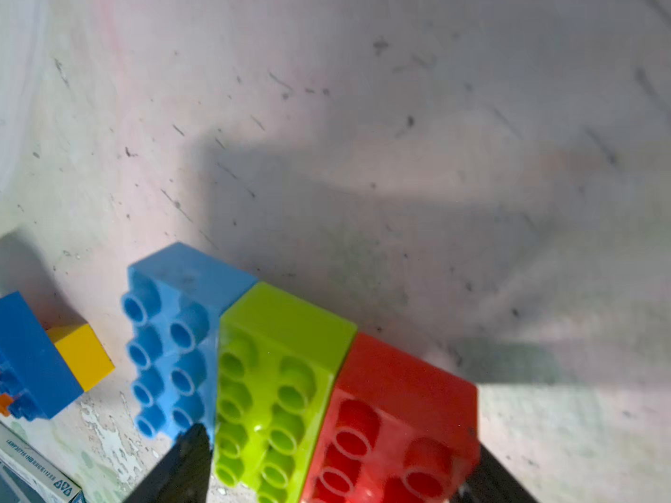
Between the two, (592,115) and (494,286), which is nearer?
(592,115)

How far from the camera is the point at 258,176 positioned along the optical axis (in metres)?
0.105

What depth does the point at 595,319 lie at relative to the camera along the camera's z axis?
0.085 meters

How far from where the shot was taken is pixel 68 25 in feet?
0.365

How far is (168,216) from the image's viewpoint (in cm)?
12.8

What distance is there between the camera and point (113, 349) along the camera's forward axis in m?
0.189

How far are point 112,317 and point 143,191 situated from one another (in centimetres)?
9.0

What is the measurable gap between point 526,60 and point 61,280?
9.51 inches

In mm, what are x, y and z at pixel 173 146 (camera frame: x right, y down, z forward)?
(-60, -36, 114)

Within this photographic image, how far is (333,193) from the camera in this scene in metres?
0.098

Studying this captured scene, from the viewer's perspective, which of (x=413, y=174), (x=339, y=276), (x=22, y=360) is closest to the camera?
(x=413, y=174)

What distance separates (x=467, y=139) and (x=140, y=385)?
0.378ft

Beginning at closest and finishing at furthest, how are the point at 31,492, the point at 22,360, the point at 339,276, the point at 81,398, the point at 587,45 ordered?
the point at 587,45 < the point at 339,276 < the point at 22,360 < the point at 81,398 < the point at 31,492

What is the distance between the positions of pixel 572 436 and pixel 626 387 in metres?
0.022

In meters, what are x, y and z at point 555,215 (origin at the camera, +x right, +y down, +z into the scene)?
(0.052, -0.008, 0.079)

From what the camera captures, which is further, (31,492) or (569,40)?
(31,492)

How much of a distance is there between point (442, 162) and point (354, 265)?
1.55 inches

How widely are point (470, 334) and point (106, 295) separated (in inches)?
7.19

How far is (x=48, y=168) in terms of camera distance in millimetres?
147

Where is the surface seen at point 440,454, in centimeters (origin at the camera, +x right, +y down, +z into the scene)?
(2.3, 4.1, 7.1)

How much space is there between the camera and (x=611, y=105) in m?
0.069

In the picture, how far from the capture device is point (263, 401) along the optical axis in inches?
3.27

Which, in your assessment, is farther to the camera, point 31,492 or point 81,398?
point 31,492
